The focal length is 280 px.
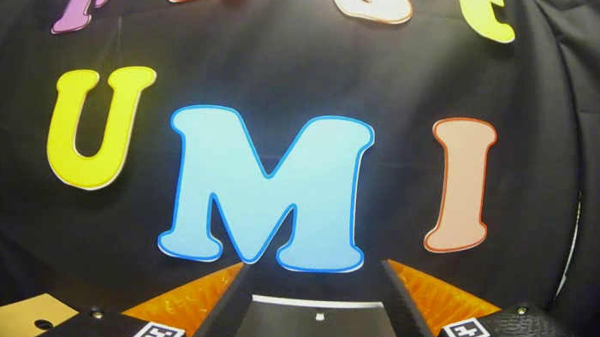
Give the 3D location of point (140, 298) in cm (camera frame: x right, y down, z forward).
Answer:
(-33.5, 31.5, 43.9)

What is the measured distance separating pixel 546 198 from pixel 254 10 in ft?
2.69

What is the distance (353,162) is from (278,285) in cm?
27.2

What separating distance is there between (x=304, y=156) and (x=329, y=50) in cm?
23.3

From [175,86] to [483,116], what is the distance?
0.62 m

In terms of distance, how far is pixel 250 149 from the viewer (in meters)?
0.45

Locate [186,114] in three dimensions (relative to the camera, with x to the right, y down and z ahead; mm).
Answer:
(-208, -108, 458)

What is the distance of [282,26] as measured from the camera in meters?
0.48

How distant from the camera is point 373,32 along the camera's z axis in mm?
472

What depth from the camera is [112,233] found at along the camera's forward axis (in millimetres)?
445

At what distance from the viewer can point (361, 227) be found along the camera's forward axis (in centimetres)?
43.8

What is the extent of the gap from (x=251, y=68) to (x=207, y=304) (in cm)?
45.9

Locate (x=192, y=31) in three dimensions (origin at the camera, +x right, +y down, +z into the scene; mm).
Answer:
(-236, -323, 480)

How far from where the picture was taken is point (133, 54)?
0.48m

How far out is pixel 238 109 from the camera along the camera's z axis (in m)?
0.46

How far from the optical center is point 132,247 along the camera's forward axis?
1.456ft

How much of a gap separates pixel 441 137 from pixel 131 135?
59.4 centimetres

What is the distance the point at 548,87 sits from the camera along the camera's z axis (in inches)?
17.85
